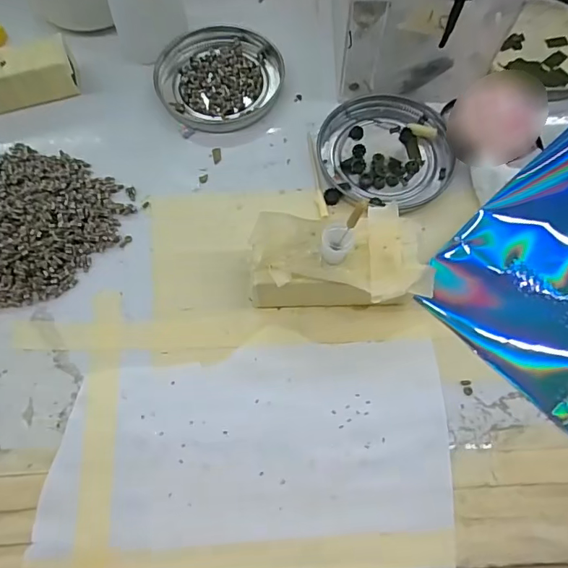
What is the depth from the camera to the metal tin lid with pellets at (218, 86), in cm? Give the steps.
Edges: (153, 77), (284, 77)
Actual span parallel to the image plane ≈ 8.4 cm
Span in the image = 284 − 153 = 131 px
Focal length ≈ 480 px
Depth = focal length × actual span / span in the image = 480 × 8.4 / 131 = 30.8 cm
